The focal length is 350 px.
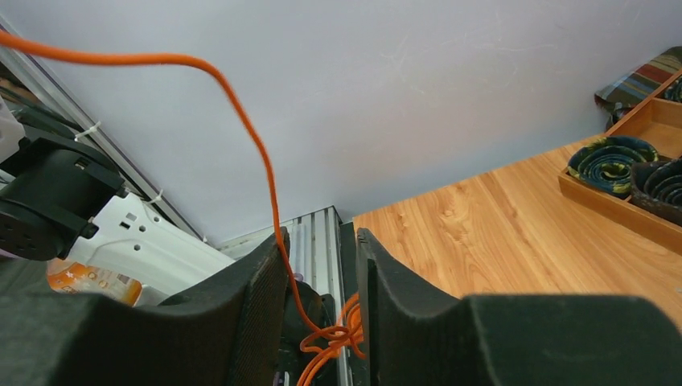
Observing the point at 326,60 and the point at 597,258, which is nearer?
the point at 597,258

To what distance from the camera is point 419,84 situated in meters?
0.563

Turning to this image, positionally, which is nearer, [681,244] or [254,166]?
[681,244]

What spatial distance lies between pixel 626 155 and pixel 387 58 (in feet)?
1.175

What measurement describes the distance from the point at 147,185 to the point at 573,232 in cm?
70.0

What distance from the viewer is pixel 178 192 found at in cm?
66.9

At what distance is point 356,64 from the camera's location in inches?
21.15

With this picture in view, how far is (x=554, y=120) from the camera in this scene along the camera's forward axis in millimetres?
617

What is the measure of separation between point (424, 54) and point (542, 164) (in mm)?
276

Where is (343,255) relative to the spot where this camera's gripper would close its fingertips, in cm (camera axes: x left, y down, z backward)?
(-1.7, 9.5, -47.2)

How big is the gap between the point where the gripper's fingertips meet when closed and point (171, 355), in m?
0.105

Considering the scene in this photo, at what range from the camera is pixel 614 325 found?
32 millimetres

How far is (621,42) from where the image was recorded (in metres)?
0.539

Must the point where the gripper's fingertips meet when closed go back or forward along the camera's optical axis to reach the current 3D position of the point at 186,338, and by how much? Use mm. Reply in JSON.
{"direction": "back", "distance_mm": 101}

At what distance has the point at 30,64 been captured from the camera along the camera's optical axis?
49.0 cm

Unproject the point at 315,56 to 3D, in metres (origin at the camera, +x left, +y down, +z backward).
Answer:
(0.034, -0.205, -0.527)

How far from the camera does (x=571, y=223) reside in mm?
485

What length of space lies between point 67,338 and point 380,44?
0.550 meters

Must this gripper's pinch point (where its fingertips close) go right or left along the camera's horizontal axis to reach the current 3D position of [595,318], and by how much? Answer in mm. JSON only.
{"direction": "right", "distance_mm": 31}

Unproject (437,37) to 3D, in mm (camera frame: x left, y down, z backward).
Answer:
(-151, -232, -519)

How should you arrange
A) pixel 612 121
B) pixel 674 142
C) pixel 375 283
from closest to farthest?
1. pixel 375 283
2. pixel 674 142
3. pixel 612 121

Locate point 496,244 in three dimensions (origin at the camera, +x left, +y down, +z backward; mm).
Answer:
(-234, 78, -508)

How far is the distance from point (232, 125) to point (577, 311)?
60.4 centimetres

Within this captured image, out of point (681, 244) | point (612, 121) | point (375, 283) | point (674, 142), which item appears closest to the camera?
point (375, 283)

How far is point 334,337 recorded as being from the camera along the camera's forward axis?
475 millimetres

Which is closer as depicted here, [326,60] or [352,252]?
[326,60]

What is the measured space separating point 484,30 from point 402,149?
0.747ft
